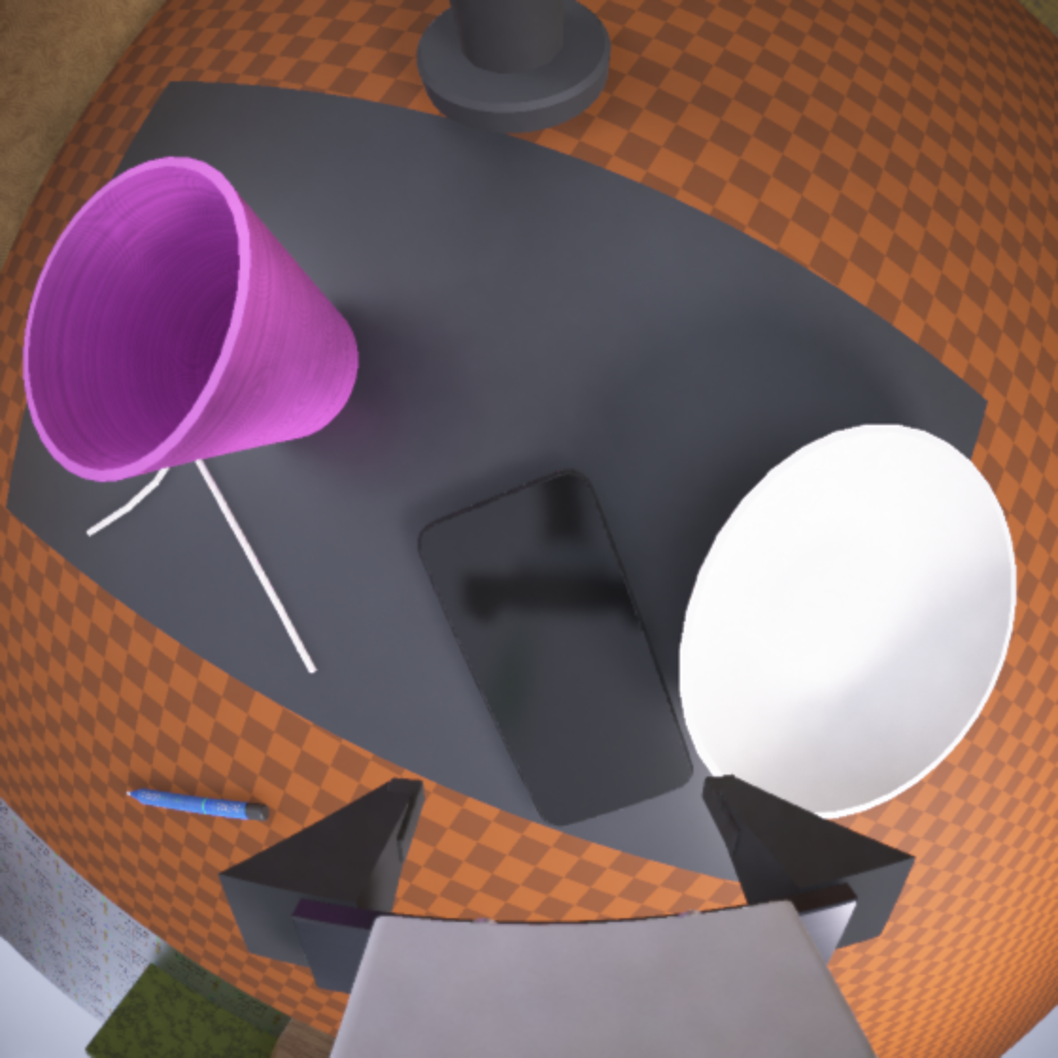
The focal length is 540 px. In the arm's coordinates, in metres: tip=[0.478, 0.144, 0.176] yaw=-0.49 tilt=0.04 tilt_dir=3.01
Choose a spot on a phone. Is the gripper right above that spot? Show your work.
Phone: at (558, 647)
Where the gripper would land: (562, 677)
Gap right in the image: about -0.002 m
Gap up in the image: about 0.014 m
Image right, in the arm's axes = (cos(yaw), sin(yaw)) = (cos(-0.49), sin(-0.49)) = (0.882, -0.471)
Image up, in the arm's axes = (-sin(yaw), cos(yaw)) = (0.471, 0.882)
Move = gap right * image right + gap up * image up = -0.002 * (0.882, -0.471) + 0.014 * (0.471, 0.882) = (0.005, 0.013) m
New position = tip + move = (0.478, 0.144) + (0.005, 0.013) = (0.483, 0.157) m
Length of the move = sqrt(0.005^2 + 0.013^2) = 0.014 m
Lined up (within 0.02 m)? 0.014 < 0.02, so yes
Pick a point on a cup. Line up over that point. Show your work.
Cup: at (167, 327)
Where the gripper would land: (562, 677)
Gap right in the image: about -0.153 m
Gap up in the image: about 0.144 m
Image right, in the arm's axes = (cos(yaw), sin(yaw)) = (cos(-0.49), sin(-0.49)) = (0.882, -0.471)
Image up, in the arm's axes = (-sin(yaw), cos(yaw)) = (0.471, 0.882)
Move = gap right * image right + gap up * image up = -0.153 * (0.882, -0.471) + 0.144 * (0.471, 0.882) = (-0.067, 0.199) m
New position = tip + move = (0.478, 0.144) + (-0.067, 0.199) = (0.411, 0.343) m
Length of the move = sqrt((-0.067)^2 + 0.199^2) = 0.210 m
Lined up before the move (within 0.02 m)? 0.210 >= 0.02, so no
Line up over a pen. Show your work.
Pen: at (203, 805)
Where the gripper would land: (562, 677)
Gap right in the image: about -0.198 m
Gap up in the image: about -0.099 m
Image right, in the arm's axes = (cos(yaw), sin(yaw)) = (cos(-0.49), sin(-0.49)) = (0.882, -0.471)
Image up, in the arm's axes = (-sin(yaw), cos(yaw)) = (0.471, 0.882)
Move = gap right * image right + gap up * image up = -0.198 * (0.882, -0.471) + (-0.099) * (0.471, 0.882) = (-0.221, 0.006) m
New position = tip + move = (0.478, 0.144) + (-0.221, 0.006) = (0.257, 0.150) m
Length of the move = sqrt((-0.221)^2 + 0.006^2) = 0.221 m
Lined up before the move (within 0.02 m)? 0.221 >= 0.02, so no
